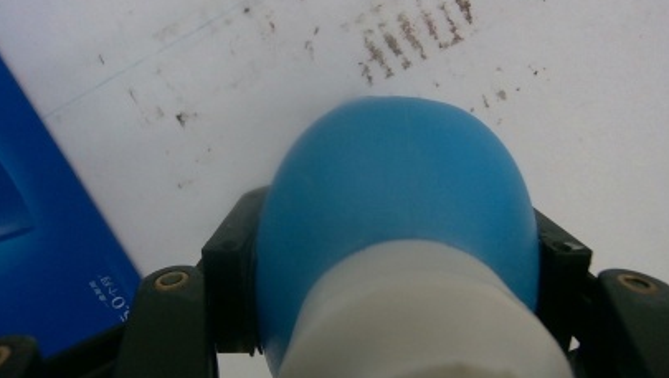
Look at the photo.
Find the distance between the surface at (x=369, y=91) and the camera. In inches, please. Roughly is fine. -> 8 inches.
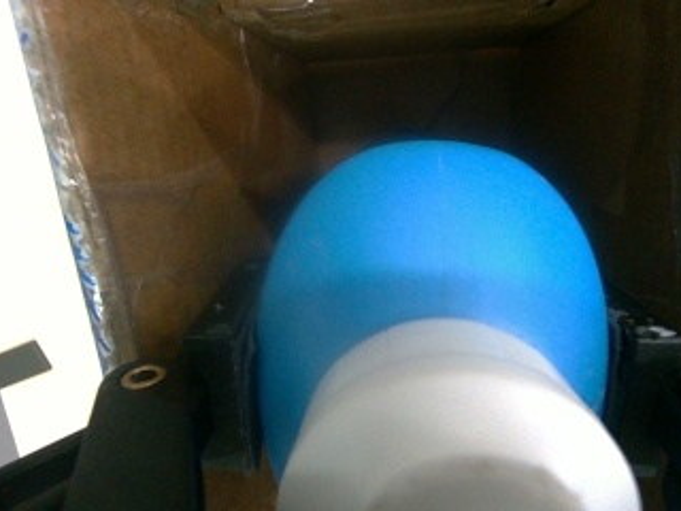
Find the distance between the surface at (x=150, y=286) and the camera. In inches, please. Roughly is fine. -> 3 inches.
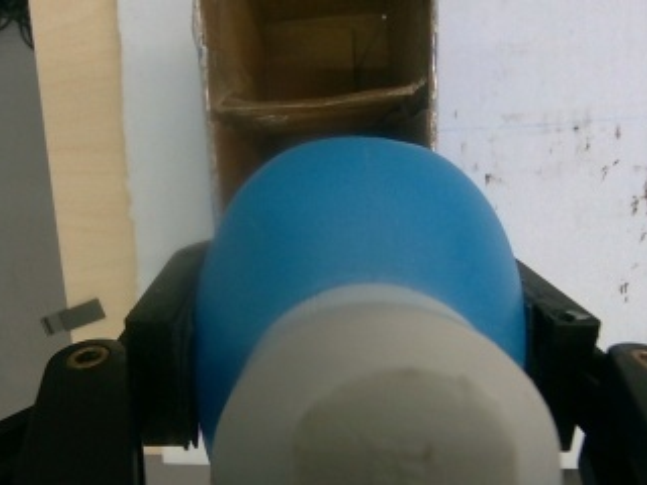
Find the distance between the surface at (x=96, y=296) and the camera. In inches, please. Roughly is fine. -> 16 inches.
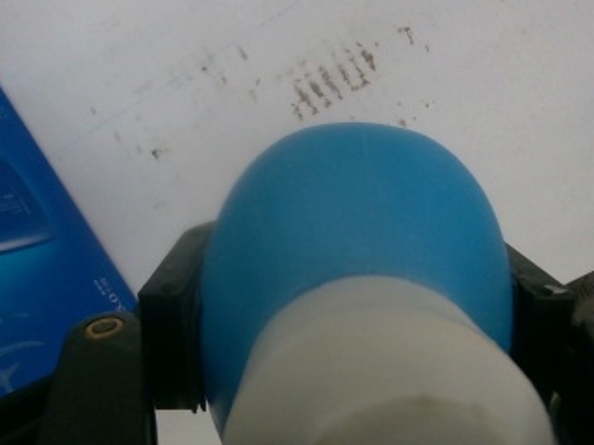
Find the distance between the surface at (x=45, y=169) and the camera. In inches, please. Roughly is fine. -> 12 inches.
